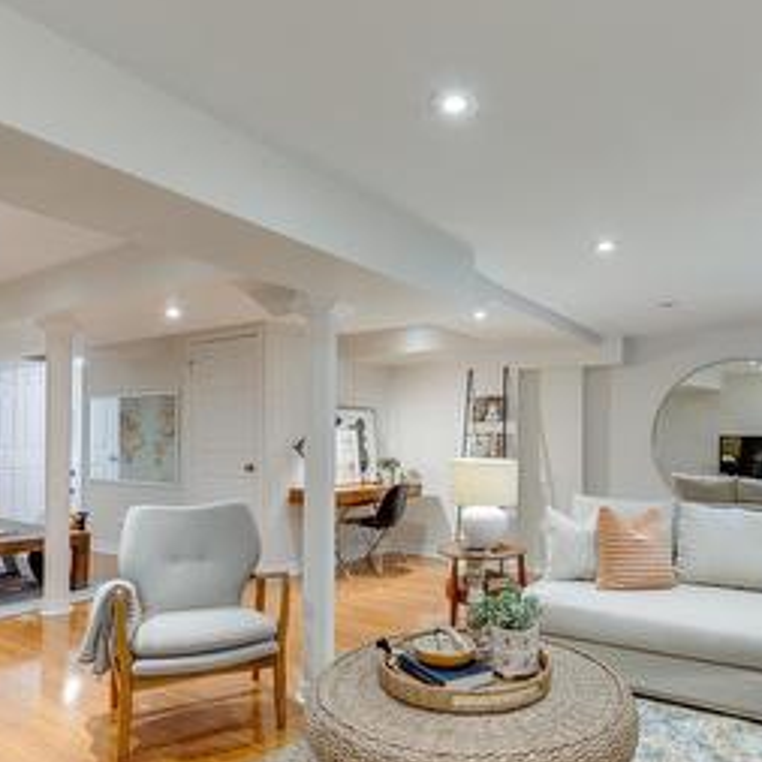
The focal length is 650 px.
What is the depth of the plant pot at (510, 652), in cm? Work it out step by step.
Endpoints: (514, 629), (514, 679)
Actual span ≈ 16.3 cm
Span in the image = 679 − 629 = 50 px
Depth = focal length × actual span / span in the image = 650 × 16.3 / 50 = 211.9 cm
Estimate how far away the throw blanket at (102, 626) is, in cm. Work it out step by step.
Endpoints: (123, 578), (98, 675)
Actual span ≈ 40.5 cm
Span in the image = √((123 − 98)² + (675 − 578)²) = 100 px
Depth = focal length × actual span / span in the image = 650 × 40.5 / 100 = 263.2 cm
